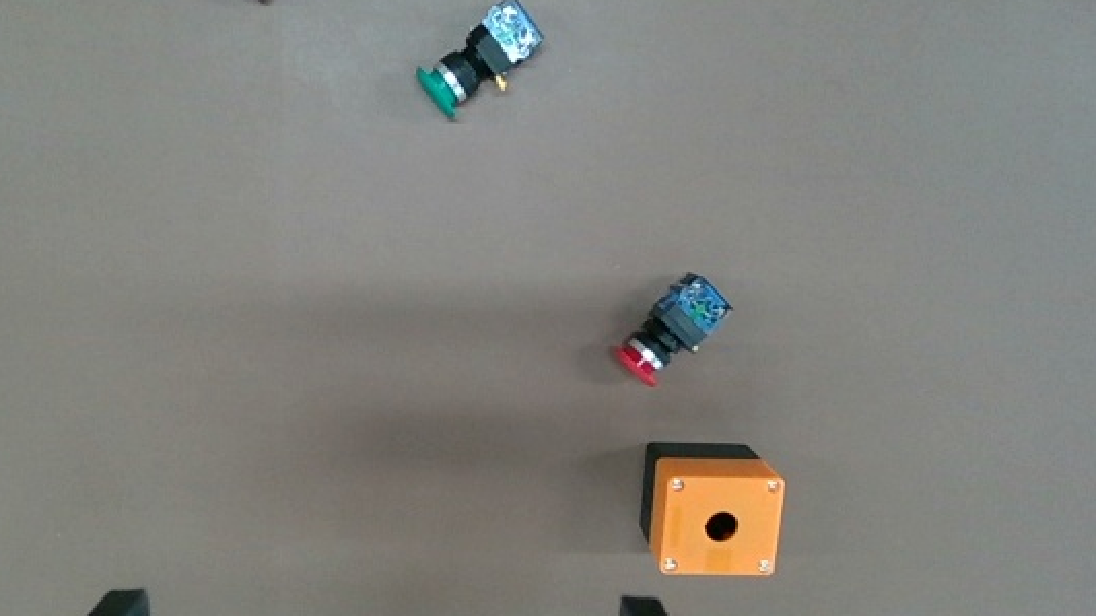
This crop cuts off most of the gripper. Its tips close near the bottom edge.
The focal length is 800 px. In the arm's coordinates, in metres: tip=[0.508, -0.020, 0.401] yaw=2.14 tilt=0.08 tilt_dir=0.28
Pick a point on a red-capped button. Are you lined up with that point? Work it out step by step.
Red-capped button: pixel (668, 332)
Spot straight below the gripper: (435, 298)
Gap right in the picture: about 0.158 m
Gap up in the picture: about -0.022 m
Picture right, in the arm's axes = (cos(yaw), sin(yaw)) = (cos(2.14), sin(2.14)) = (-0.539, 0.842)
Picture up, in the arm's axes = (-sin(yaw), cos(yaw)) = (-0.842, -0.539)
Move = gap right * picture right + gap up * picture up = 0.158 * (-0.539, 0.842) + (-0.022) * (-0.842, -0.539) = (-0.067, 0.145) m
Goal = tip + move = (0.508, -0.020) + (-0.067, 0.145) = (0.441, 0.125) m
Distance to move = sqrt((-0.067)^2 + 0.145^2) = 0.160 m
Lined up (within 0.02 m)? 0.160 >= 0.02, so no
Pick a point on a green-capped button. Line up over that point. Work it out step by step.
Green-capped button: pixel (478, 54)
Spot straight below the gripper: (435, 298)
Gap right in the picture: about 0.031 m
Gap up in the picture: about 0.160 m
Picture right, in the arm's axes = (cos(yaw), sin(yaw)) = (cos(2.14), sin(2.14)) = (-0.539, 0.842)
Picture up, in the arm's axes = (-sin(yaw), cos(yaw)) = (-0.842, -0.539)
Move = gap right * picture right + gap up * picture up = 0.031 * (-0.539, 0.842) + 0.160 * (-0.842, -0.539) = (-0.151, -0.060) m
Goal = tip + move = (0.508, -0.020) + (-0.151, -0.060) = (0.357, -0.080) m
Distance to move = sqrt((-0.151)^2 + (-0.060)^2) = 0.162 m
Lined up before moving (within 0.02 m)? 0.162 >= 0.02, so no
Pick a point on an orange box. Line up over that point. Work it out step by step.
Orange box: pixel (717, 516)
Spot straight below the gripper: (435, 298)
Gap right in the picture: about 0.192 m
Gap up in the picture: about -0.145 m
Picture right, in the arm's axes = (cos(yaw), sin(yaw)) = (cos(2.14), sin(2.14)) = (-0.539, 0.842)
Picture up, in the arm's axes = (-sin(yaw), cos(yaw)) = (-0.842, -0.539)
Move = gap right * picture right + gap up * picture up = 0.192 * (-0.539, 0.842) + (-0.145) * (-0.842, -0.539) = (0.019, 0.240) m
Goal = tip + move = (0.508, -0.020) + (0.019, 0.240) = (0.527, 0.220) m
Distance to move = sqrt(0.019^2 + 0.240^2) = 0.241 m
Lined up before moving (within 0.02 m)? 0.241 >= 0.02, so no
